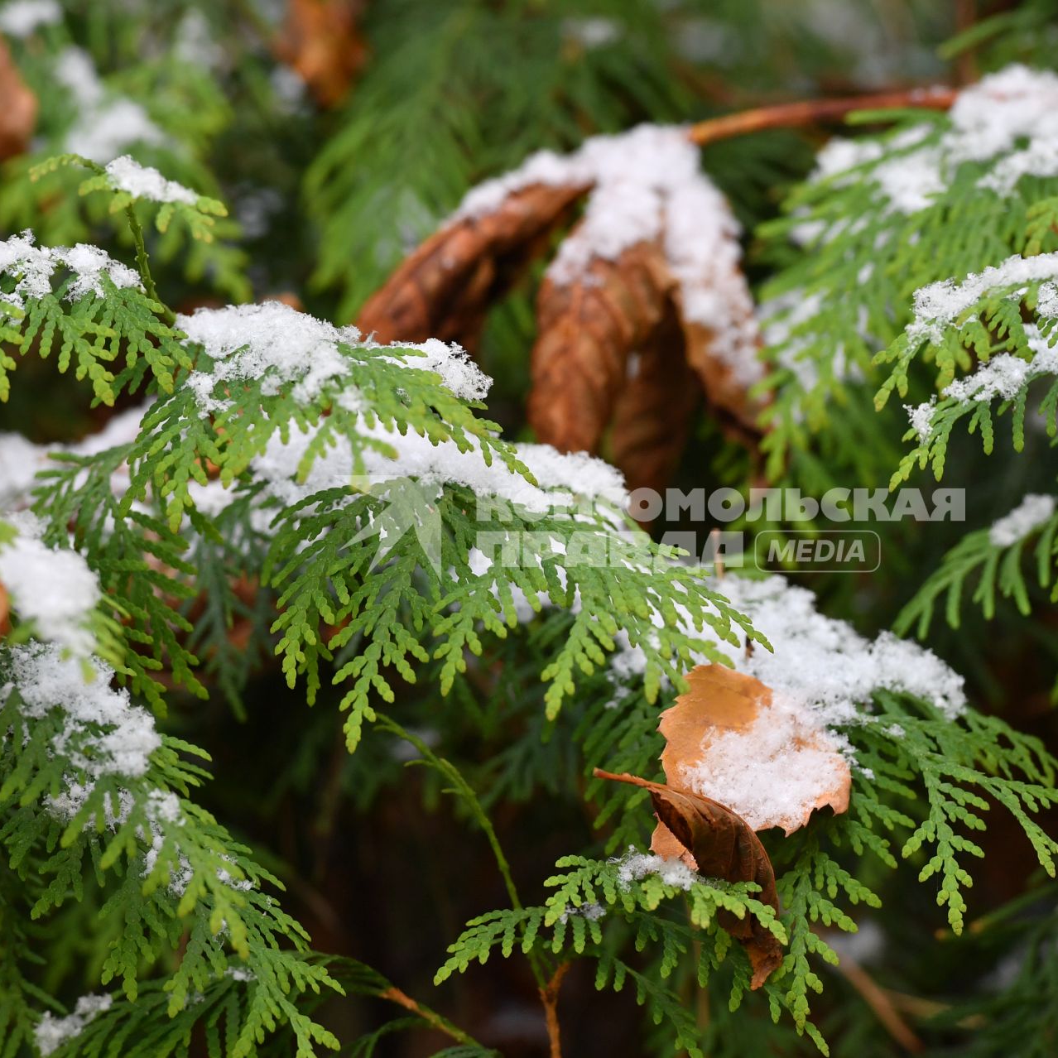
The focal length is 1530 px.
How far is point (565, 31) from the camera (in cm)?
35.4
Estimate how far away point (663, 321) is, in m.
0.291
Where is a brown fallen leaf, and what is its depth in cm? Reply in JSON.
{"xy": [586, 319], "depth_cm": 28.0}
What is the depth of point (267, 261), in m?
0.376
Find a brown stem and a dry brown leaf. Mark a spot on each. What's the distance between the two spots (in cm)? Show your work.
Brown stem: pixel (910, 102), depth: about 30.2 cm
Dry brown leaf: pixel (462, 269), depth: about 28.3 cm
Gap across the image: about 9.4 cm
Depth gap = 30.2 - 28.3 = 1.9 cm
Distance = sqrt(gap across the image^2 + depth gap^2) = sqrt(9.4^2 + 1.9^2) = 9.6 cm
